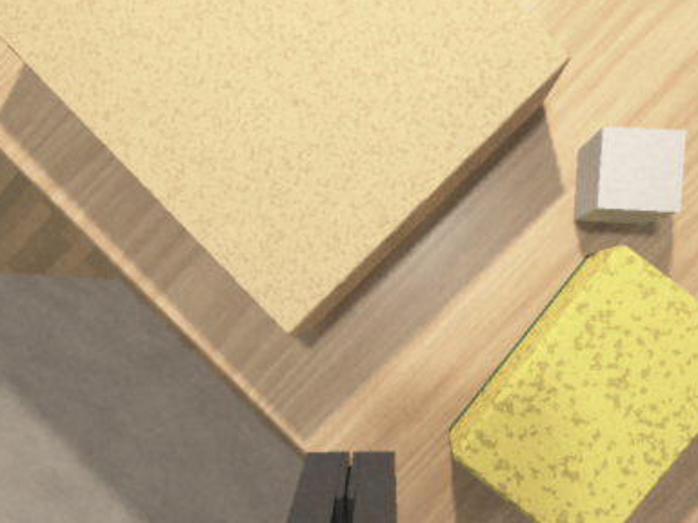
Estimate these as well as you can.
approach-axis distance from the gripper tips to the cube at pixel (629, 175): 78 mm
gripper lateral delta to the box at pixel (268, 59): 35 mm to the left
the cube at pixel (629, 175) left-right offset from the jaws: 105 mm to the right
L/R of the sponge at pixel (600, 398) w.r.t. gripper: right
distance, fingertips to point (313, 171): 115 mm
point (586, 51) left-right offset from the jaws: 101 mm to the right
